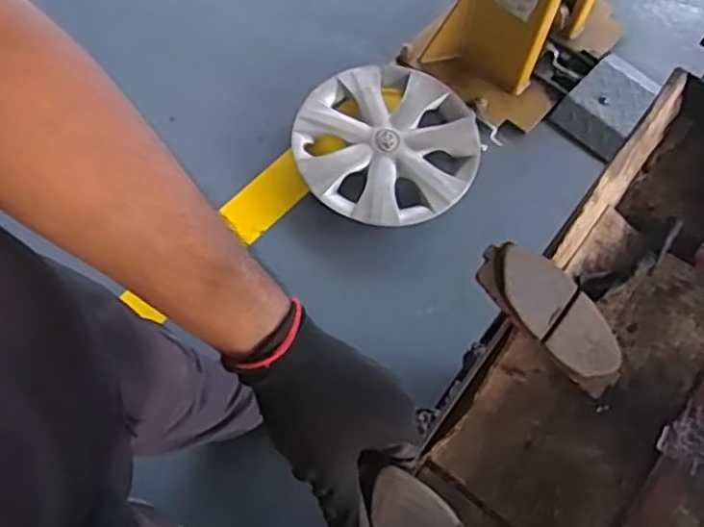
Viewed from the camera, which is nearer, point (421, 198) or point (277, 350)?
point (277, 350)

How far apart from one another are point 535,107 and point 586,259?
1.196 meters

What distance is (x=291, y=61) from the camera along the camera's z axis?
163.4 cm

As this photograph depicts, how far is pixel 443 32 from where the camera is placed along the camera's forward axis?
5.428ft

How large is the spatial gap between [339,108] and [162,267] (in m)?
1.258

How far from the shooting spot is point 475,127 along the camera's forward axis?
5.174 ft

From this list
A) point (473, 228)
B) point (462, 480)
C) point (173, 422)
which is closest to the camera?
point (462, 480)

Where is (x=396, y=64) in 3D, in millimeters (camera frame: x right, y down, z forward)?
(108, -481, 1664)

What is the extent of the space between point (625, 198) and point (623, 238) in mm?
43

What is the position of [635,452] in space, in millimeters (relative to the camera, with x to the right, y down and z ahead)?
(208, 139, 505)

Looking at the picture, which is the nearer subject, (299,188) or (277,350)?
(277,350)

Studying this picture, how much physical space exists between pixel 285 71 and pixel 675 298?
1233 millimetres

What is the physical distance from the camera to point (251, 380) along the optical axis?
1.303 ft

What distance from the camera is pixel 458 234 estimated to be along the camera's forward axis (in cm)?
145.9

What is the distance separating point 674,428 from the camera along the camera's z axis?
0.514 meters

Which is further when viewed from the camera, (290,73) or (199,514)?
(290,73)

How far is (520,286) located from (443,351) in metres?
0.967

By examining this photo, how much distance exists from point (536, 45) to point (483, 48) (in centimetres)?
13.5

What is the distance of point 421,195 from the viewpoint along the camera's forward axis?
148.8cm

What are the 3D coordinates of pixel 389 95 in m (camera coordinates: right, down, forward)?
(0.090, -0.396, 1.621)

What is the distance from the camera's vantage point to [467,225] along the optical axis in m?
1.469

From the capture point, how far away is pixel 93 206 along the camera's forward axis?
34.3cm

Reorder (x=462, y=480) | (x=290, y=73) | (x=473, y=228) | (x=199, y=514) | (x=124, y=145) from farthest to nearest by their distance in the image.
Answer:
(x=290, y=73)
(x=473, y=228)
(x=199, y=514)
(x=462, y=480)
(x=124, y=145)
